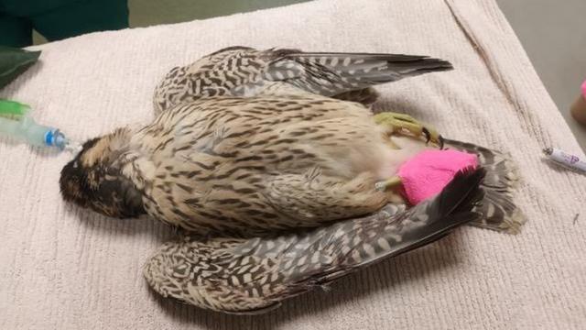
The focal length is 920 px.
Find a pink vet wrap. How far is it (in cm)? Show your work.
Pixel: (432, 172)
Endpoints: (403, 187), (475, 155)
Span in the image = √((475 − 403)² + (187 − 155)²) = 79 px
Actual span ≈ 6.9 cm
Distance = focal length × actual span / span in the image = 920 × 6.9 / 79 = 80.4 cm
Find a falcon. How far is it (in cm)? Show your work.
Pixel: (279, 175)
Endpoints: (59, 182), (514, 168)
Span in the image = √((514 − 59)² + (182 − 168)²) = 455 px
Actual span ≈ 40.2 cm
Distance = focal length × actual span / span in the image = 920 × 40.2 / 455 = 81.3 cm
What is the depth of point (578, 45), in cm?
113.8
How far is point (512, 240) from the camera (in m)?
0.85
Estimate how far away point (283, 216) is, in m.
0.81
